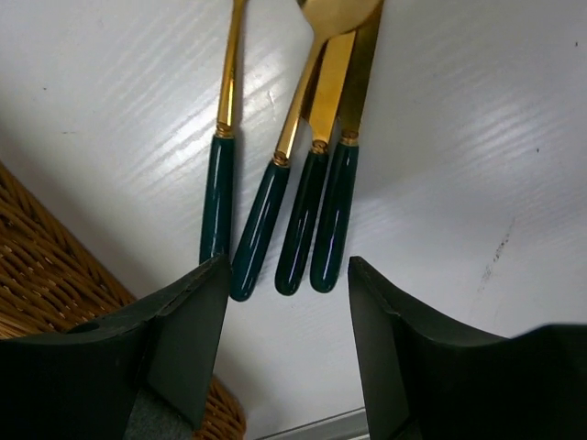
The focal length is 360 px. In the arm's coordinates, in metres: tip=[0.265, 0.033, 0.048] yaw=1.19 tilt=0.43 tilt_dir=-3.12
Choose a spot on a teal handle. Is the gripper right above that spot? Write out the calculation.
Teal handle: at (253, 245)
Going straight down, the gripper lands at: (299, 231)
Gap right in the image ~ -0.022 m
Gap up in the image ~ -0.008 m
Image right, in the arm's axes = (cos(yaw), sin(yaw)) = (cos(1.19), sin(1.19)) = (0.372, 0.928)
Image up, in the arm's axes = (-sin(yaw), cos(yaw)) = (-0.928, 0.372)
Move = gap right * image right + gap up * image up = -0.022 * (0.372, 0.928) + (-0.008) * (-0.928, 0.372) = (-0.001, -0.023) m
New position = tip + move = (0.265, 0.033) + (-0.001, -0.023) = (0.264, 0.010) m
Length of the move = sqrt((-0.001)**2 + (-0.023)**2) = 0.023 m
Lined up (within 0.02 m)? 0.023 >= 0.02, so no
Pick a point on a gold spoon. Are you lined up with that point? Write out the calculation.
Gold spoon: at (331, 18)
Going straight down, the gripper lands at: (299, 231)
Gap right in the image ~ 0.012 m
Gap up in the image ~ 0.091 m
Image right, in the arm's axes = (cos(yaw), sin(yaw)) = (cos(1.19), sin(1.19)) = (0.372, 0.928)
Image up, in the arm's axes = (-sin(yaw), cos(yaw)) = (-0.928, 0.372)
Move = gap right * image right + gap up * image up = 0.012 * (0.372, 0.928) + 0.091 * (-0.928, 0.372) = (-0.080, 0.045) m
New position = tip + move = (0.265, 0.033) + (-0.080, 0.045) = (0.185, 0.078) m
Length of the move = sqrt((-0.080)**2 + 0.045**2) = 0.092 m
Lined up (within 0.02 m)? 0.092 >= 0.02, so no
